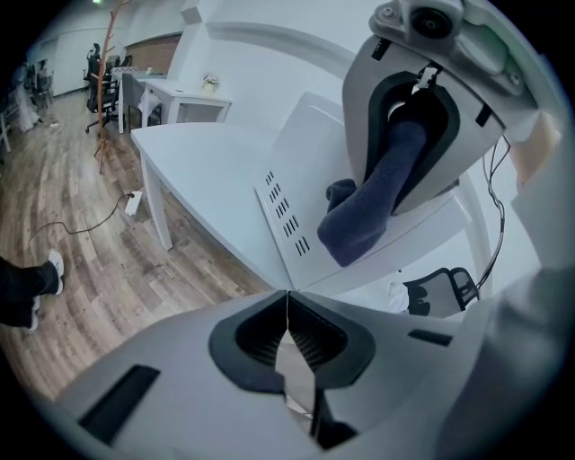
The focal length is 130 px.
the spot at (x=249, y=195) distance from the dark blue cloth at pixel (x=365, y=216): 29.5 cm
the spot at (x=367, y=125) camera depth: 6.6 cm
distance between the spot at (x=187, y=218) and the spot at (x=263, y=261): 105.6 cm
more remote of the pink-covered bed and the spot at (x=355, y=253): pink-covered bed not visible
